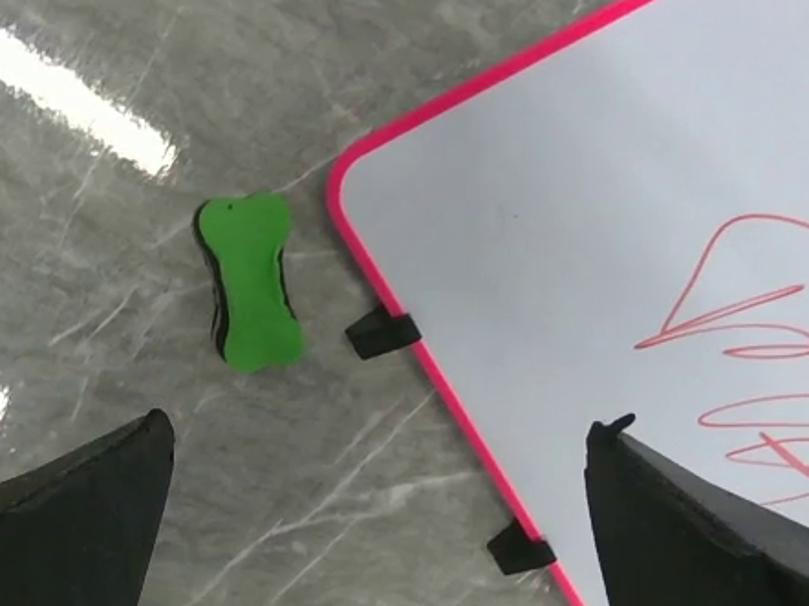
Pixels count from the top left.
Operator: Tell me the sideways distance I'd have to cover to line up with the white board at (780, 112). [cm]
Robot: Approximately 13.6cm right.
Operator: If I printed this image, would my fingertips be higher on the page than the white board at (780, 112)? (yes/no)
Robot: No.
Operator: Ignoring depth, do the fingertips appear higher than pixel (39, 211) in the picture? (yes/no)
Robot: No.
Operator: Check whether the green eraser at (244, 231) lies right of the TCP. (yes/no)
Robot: no
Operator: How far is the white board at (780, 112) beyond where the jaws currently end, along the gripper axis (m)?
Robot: About 0.145m, forward only.
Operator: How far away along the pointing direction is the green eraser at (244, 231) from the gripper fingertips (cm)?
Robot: Roughly 14.3cm ahead of the tips.
